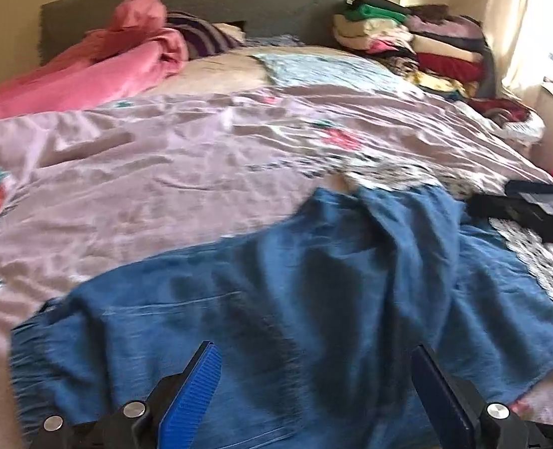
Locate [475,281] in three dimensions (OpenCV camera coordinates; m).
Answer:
(0.171, 0.045, 0.223)

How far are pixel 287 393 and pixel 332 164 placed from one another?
293mm

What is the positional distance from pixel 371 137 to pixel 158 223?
1.200 feet

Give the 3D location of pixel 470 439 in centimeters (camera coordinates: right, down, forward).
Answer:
(4.8, 5.3, 5.1)

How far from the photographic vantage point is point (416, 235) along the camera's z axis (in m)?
0.247

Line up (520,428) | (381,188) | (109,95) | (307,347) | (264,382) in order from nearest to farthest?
(520,428) → (264,382) → (307,347) → (381,188) → (109,95)

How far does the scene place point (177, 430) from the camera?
0.070 meters

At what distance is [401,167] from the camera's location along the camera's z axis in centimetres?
35.3

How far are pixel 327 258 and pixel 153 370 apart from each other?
148mm

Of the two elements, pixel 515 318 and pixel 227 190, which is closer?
pixel 515 318

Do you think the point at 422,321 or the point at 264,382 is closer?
the point at 264,382

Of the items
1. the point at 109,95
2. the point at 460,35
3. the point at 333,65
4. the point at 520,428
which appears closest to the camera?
the point at 520,428

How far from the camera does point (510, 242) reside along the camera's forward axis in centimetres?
28.0

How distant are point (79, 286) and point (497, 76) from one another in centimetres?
215.5

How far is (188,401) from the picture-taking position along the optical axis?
0.267ft

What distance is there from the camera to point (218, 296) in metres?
0.204

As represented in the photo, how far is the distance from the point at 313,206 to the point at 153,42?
1042 mm

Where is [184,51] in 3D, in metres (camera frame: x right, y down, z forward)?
(-0.353, -0.646, 0.981)

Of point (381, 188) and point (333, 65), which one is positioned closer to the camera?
point (381, 188)

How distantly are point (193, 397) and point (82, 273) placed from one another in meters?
0.217

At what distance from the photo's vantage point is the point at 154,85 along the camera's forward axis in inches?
33.19

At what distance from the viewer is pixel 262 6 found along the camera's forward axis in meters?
1.634

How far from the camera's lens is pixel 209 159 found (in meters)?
0.385
